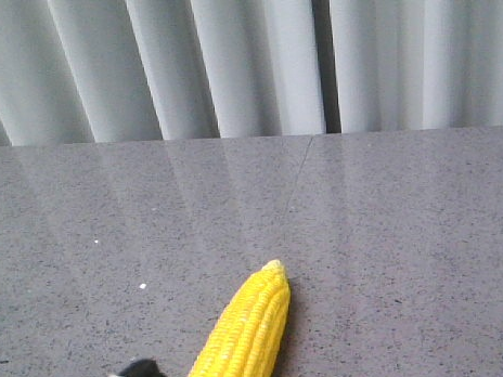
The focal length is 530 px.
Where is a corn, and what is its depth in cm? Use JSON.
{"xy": [237, 363], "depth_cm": 33.4}
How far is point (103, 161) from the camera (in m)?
0.741
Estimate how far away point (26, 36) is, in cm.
74.5
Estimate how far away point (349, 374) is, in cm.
38.1
